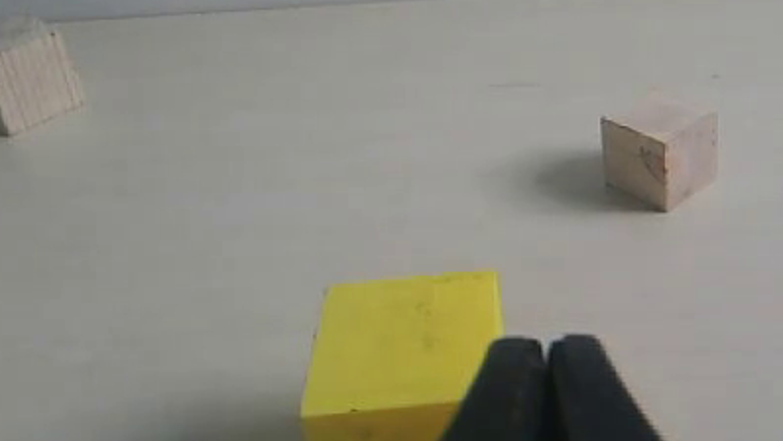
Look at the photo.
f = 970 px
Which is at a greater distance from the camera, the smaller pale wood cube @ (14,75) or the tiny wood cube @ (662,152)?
smaller pale wood cube

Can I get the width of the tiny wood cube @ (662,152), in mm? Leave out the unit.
55

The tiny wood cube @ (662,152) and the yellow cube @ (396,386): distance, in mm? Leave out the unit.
189

